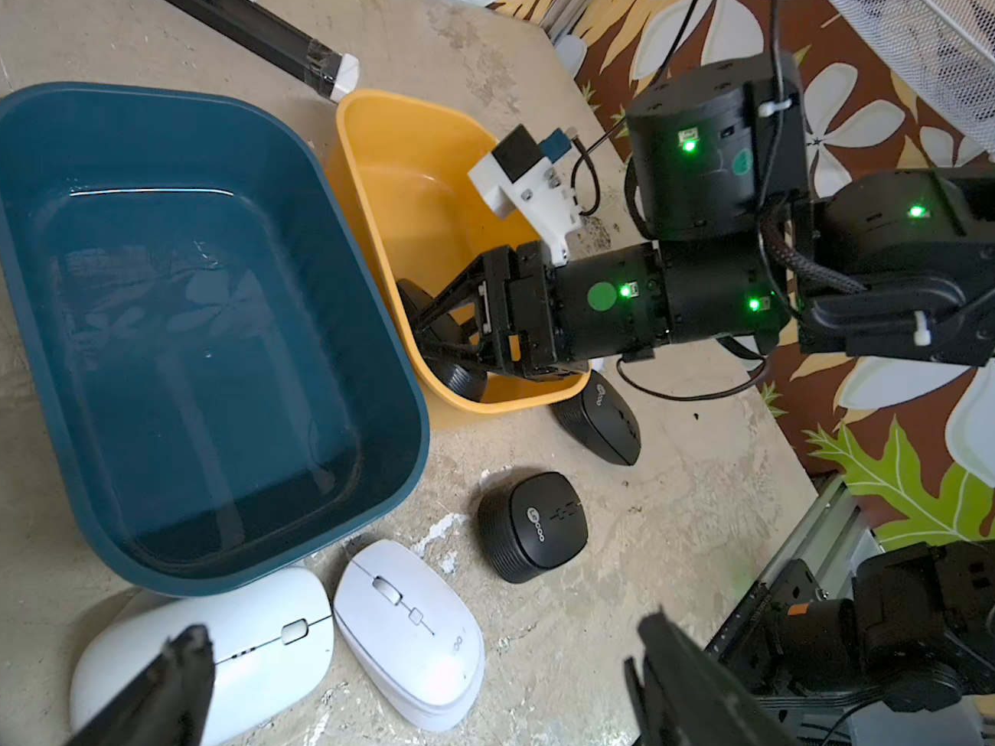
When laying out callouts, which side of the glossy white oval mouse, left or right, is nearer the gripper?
Right.
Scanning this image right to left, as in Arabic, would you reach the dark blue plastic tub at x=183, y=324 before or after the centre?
After.
